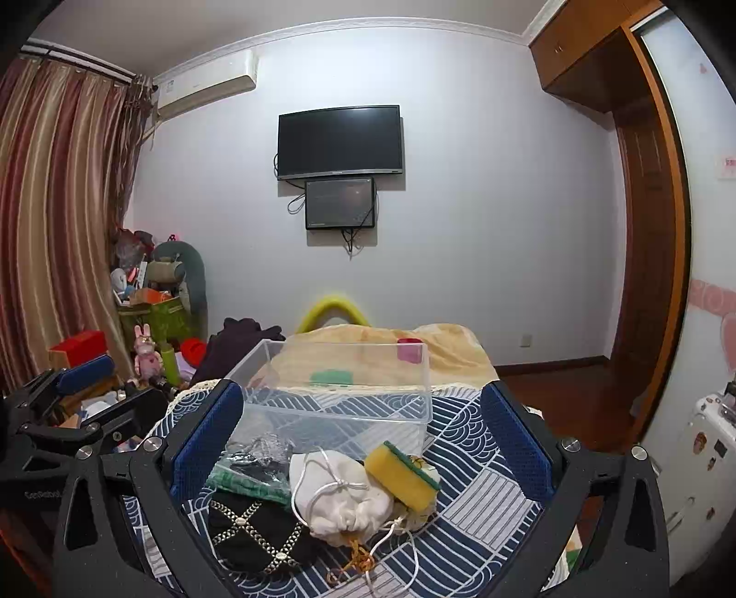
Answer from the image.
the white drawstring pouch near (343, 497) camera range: 7.4 inches.
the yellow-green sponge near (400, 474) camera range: 7.9 inches.
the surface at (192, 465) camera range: 2.6 inches.
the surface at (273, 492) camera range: 8.3 inches.
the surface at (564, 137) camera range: 51.3 inches.
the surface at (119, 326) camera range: 52.1 inches.
